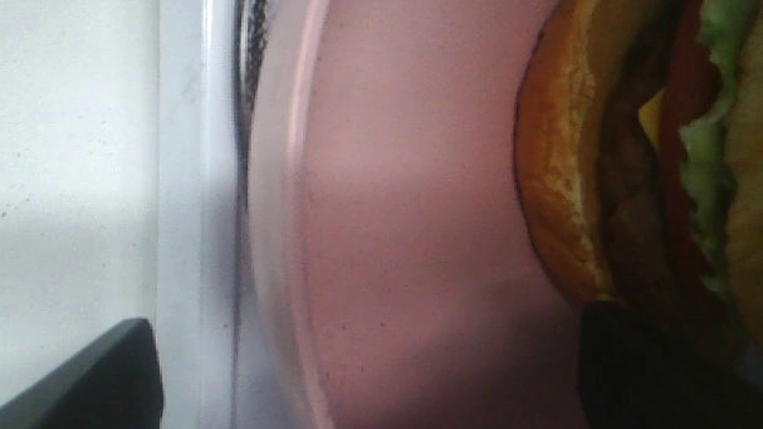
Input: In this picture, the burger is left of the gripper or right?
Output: right
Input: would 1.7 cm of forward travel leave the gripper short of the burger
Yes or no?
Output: yes
